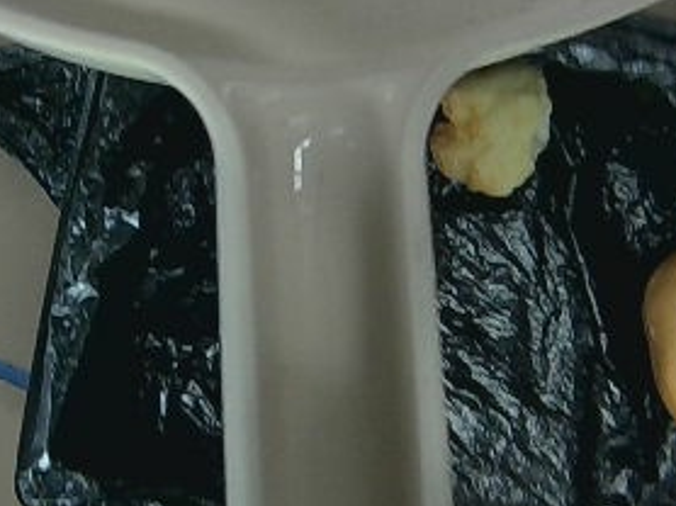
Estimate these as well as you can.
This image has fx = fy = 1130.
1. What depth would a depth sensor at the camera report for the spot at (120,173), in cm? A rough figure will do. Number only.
43
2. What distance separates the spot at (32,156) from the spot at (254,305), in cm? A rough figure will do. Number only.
39
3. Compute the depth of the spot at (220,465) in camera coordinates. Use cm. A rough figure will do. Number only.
51
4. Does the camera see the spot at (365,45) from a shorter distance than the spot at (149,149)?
yes
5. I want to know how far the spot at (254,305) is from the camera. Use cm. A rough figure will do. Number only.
15
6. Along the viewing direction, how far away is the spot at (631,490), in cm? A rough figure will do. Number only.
48
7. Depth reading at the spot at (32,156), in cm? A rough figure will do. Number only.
51
